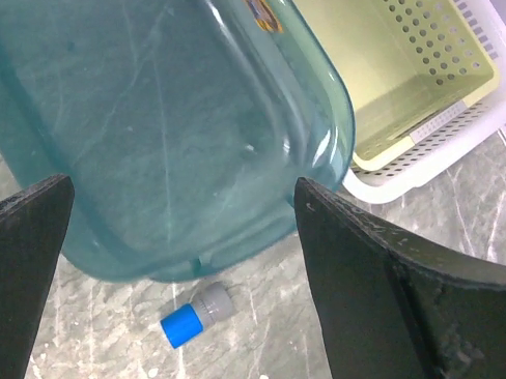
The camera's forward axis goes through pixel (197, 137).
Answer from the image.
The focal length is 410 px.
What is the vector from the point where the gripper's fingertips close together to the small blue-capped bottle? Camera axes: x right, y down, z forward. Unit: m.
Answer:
(0.011, 0.131, 0.211)
